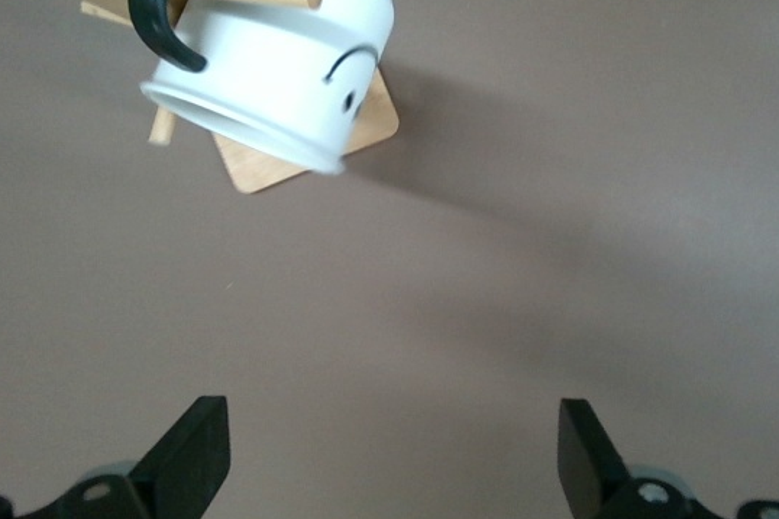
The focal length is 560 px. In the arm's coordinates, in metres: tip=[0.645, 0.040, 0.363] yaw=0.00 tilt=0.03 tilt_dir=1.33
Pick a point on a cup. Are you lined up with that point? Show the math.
Cup: at (275, 47)
Spot straight below the gripper: (416, 258)
Gap right in the image ≈ -0.046 m
Gap up in the image ≈ 0.125 m
Image right, in the arm's axes = (cos(yaw), sin(yaw)) = (cos(0.00), sin(0.00)) = (1.000, 0.000)
Image up, in the arm's axes = (-sin(yaw), cos(yaw)) = (0.000, 1.000)
Move = gap right × image right + gap up × image up = -0.046 × (1.000, 0.000) + 0.125 × (0.000, 1.000) = (-0.046, 0.125) m
New position = tip + move = (0.645, 0.040) + (-0.046, 0.125) = (0.599, 0.165) m
Length of the move = √((-0.046)² + 0.125²) = 0.133 m
Lined up (within 0.02 m)? 0.133 ≥ 0.02, so no
